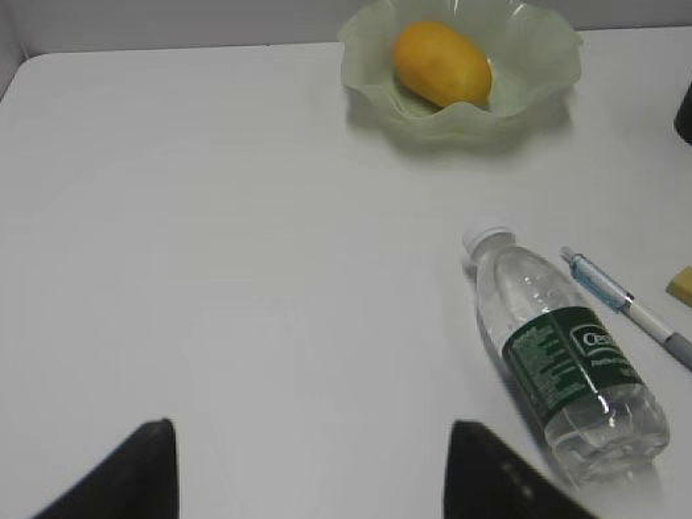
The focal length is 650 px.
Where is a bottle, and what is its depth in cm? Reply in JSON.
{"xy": [604, 423], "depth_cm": 33.4}
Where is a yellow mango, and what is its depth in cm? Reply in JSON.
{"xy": [440, 65], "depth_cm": 56.3}
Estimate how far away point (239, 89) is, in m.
0.640
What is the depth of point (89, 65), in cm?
68.1
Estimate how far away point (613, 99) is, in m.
0.597
